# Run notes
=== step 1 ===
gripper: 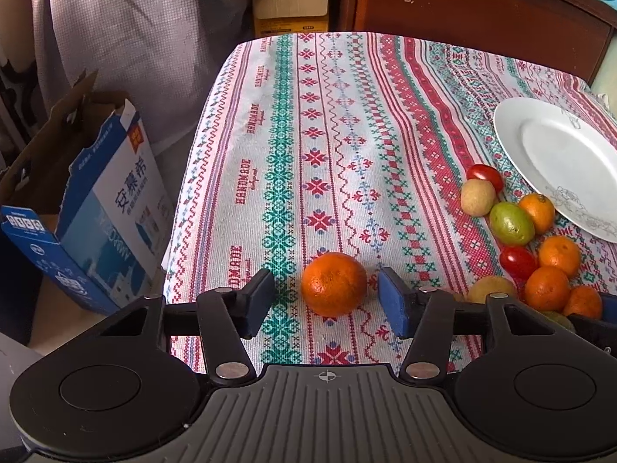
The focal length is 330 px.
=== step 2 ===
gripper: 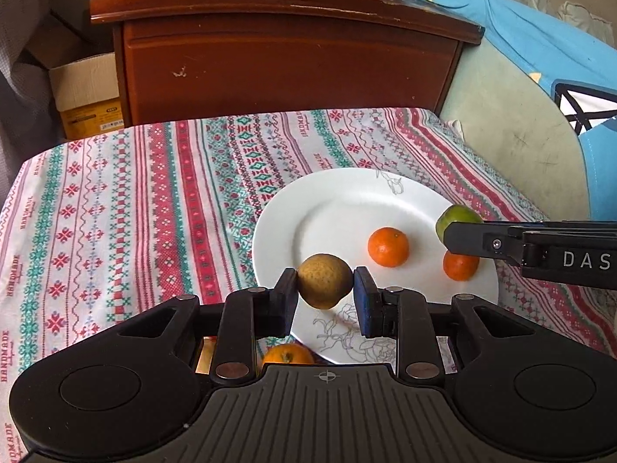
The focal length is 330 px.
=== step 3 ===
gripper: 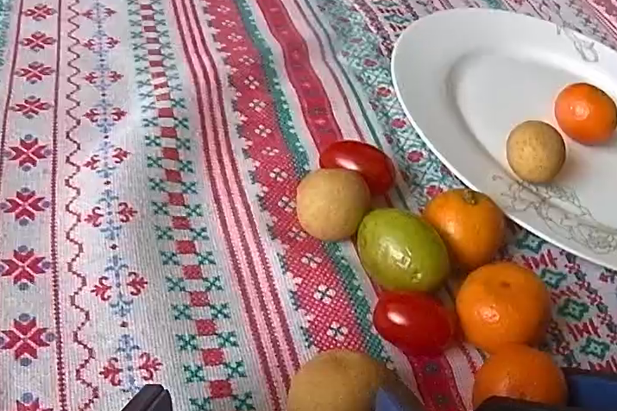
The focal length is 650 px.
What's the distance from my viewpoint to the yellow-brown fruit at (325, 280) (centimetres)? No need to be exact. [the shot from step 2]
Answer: 15 cm
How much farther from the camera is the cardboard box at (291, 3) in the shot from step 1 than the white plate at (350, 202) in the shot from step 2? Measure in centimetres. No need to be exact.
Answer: 15 cm
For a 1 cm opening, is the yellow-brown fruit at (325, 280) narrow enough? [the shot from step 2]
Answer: no
